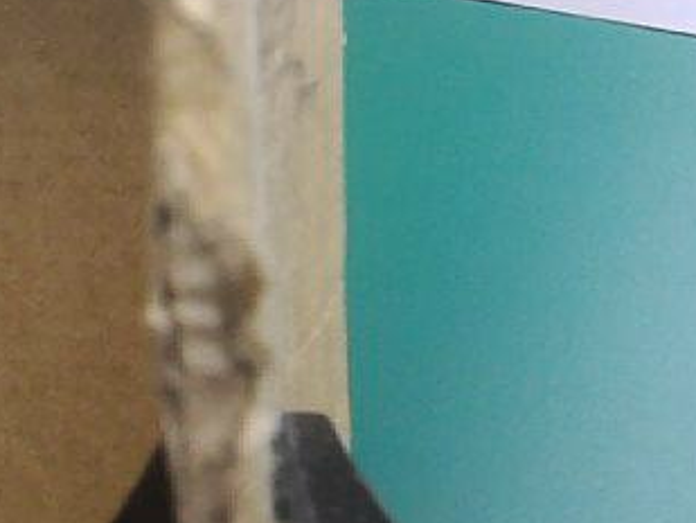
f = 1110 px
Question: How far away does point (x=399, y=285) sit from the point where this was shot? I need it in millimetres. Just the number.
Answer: 530

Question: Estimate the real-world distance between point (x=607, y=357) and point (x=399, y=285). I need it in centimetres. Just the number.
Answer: 9.8

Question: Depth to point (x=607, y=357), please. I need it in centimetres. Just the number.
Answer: 49.2

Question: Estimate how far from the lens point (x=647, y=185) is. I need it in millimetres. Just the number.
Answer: 538

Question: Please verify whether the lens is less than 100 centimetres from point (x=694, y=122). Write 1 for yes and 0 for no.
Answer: 1

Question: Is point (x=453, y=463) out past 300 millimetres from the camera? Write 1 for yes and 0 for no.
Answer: 1

